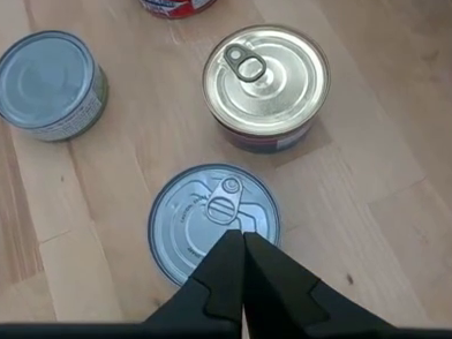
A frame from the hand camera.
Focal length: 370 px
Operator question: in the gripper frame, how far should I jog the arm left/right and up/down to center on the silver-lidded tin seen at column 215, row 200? left by 0.3 in and down by 1.6 in
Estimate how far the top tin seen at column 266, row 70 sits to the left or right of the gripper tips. right by 1.1 in
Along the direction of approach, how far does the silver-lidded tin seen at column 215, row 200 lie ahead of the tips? 5.1 in
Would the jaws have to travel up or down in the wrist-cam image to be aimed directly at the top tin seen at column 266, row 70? up
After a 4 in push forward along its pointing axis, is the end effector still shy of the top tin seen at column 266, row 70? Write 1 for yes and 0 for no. 1
